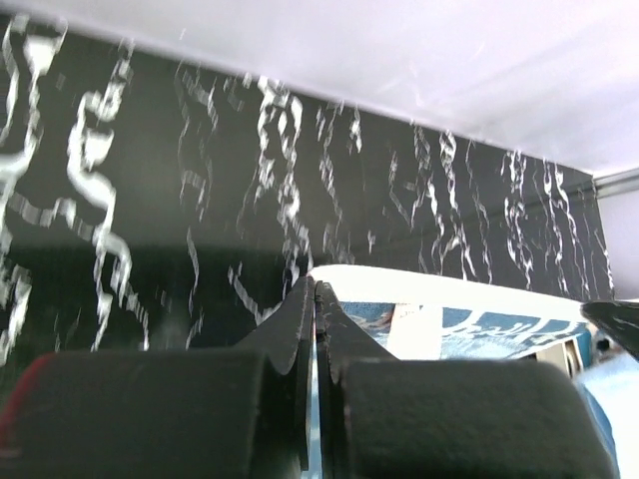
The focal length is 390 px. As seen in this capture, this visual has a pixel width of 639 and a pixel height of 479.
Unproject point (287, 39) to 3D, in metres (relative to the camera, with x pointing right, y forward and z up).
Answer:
(-0.024, 0.274, 0.145)

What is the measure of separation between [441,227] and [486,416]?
395 mm

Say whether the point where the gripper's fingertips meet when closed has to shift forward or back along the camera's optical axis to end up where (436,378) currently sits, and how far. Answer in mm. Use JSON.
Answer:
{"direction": "back", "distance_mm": 116}

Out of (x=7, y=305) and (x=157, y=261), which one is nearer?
(x=7, y=305)

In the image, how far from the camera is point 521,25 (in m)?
0.274

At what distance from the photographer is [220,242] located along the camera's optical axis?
27.3 cm

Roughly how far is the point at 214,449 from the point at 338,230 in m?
0.305

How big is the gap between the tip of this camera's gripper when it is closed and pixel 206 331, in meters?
0.137

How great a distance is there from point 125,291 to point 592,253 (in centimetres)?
64.9

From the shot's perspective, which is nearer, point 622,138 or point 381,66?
point 381,66

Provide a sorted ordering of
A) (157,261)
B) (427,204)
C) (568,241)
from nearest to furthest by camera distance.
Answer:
(157,261), (427,204), (568,241)

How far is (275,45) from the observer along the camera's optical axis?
279 mm

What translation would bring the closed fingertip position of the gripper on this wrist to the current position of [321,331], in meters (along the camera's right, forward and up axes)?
(0.002, -0.055, -0.002)

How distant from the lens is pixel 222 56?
289 millimetres

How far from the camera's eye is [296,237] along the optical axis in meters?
0.309

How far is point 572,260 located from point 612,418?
250mm

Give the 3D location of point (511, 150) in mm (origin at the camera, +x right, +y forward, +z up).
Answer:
(254, 515, 124)

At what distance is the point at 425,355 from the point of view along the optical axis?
0.173 metres

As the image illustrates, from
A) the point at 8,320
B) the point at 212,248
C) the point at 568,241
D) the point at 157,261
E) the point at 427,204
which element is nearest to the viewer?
the point at 8,320

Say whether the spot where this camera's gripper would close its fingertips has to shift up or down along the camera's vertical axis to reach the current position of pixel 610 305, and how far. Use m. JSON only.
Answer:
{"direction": "down", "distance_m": 0.024}

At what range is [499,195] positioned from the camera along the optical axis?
481mm

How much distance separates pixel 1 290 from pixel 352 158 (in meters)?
0.271

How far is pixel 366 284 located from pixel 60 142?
0.665 ft

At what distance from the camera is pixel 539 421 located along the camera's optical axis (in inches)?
1.23

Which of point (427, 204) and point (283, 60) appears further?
point (427, 204)

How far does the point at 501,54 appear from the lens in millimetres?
307

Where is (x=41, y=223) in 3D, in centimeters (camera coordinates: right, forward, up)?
(-15.8, 21.8, 1.1)
